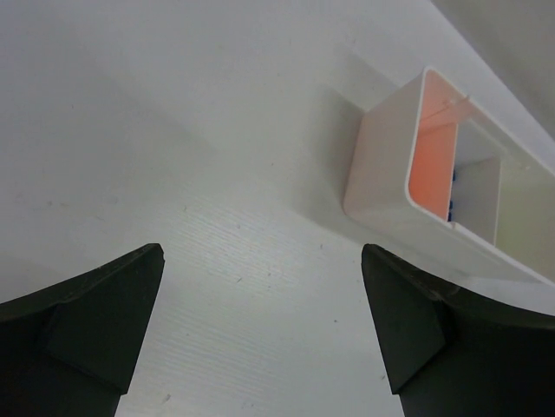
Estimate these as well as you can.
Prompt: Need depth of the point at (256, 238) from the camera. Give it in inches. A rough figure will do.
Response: 12in.

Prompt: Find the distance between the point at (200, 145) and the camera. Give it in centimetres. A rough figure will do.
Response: 28cm.

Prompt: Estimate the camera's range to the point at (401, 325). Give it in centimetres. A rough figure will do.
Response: 10cm.

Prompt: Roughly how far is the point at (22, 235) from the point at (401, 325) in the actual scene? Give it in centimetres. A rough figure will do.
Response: 23cm.

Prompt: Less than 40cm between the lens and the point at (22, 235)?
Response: Yes.

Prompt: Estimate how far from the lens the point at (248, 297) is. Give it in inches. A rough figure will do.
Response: 11in.

